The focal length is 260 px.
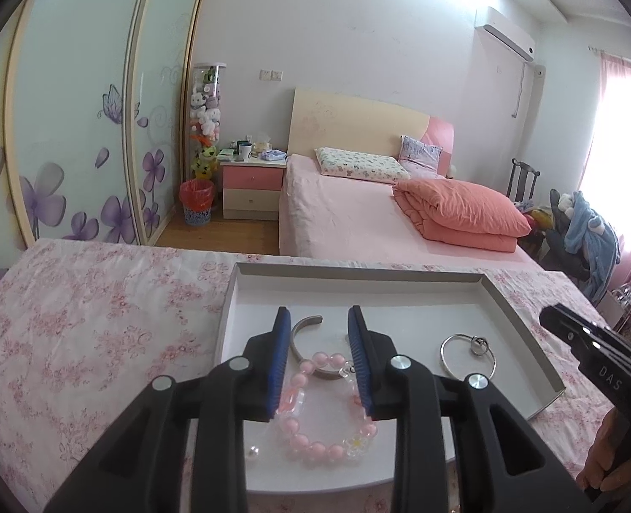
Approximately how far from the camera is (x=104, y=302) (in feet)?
0.696

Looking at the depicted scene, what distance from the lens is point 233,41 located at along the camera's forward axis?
1.428 m

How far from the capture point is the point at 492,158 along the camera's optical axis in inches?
88.85

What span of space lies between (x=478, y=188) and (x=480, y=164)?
1515 millimetres

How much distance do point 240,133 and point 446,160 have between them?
186.2 cm

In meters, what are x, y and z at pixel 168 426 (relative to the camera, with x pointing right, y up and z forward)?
(-0.040, -0.046, 0.051)

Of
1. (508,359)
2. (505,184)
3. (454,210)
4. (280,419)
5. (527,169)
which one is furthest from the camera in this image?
(505,184)

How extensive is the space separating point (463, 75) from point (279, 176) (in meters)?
2.039

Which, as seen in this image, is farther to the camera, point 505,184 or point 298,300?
point 505,184

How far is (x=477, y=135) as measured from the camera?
2.101m

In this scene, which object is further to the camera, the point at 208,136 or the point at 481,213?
the point at 208,136

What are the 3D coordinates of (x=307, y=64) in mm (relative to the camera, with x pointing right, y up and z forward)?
(-68, 1506, 1637)

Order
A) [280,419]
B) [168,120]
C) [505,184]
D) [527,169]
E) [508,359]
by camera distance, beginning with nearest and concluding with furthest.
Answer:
1. [280,419]
2. [508,359]
3. [168,120]
4. [527,169]
5. [505,184]

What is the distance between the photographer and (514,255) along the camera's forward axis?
117.0 centimetres

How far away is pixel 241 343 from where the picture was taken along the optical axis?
0.705 feet

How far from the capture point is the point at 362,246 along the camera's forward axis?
101.1 centimetres

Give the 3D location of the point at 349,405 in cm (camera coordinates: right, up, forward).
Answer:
(2.7, -11.8, 18.1)

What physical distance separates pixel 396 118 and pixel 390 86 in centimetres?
29.9

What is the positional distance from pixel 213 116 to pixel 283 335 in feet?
6.570

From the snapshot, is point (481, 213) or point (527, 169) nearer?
point (481, 213)

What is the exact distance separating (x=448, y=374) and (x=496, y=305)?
0.143m

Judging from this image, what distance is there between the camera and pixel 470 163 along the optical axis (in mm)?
2272

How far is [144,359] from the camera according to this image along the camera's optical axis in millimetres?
178
